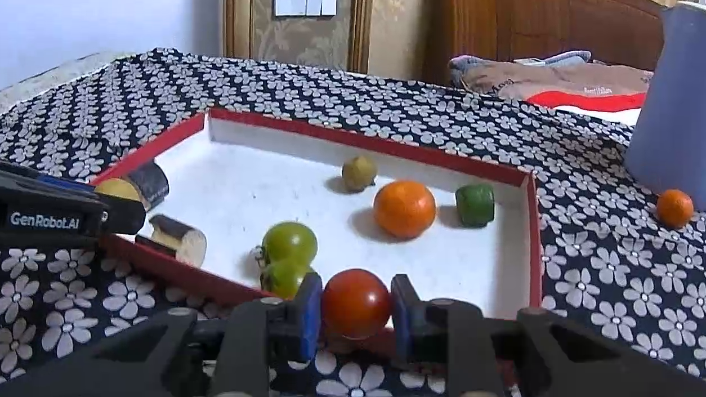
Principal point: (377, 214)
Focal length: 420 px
Input: Give the position of the blue jug in the camera frame (x right, y down, z forward), in centimeters.
Output: (38.1, -4.1, 37.3)
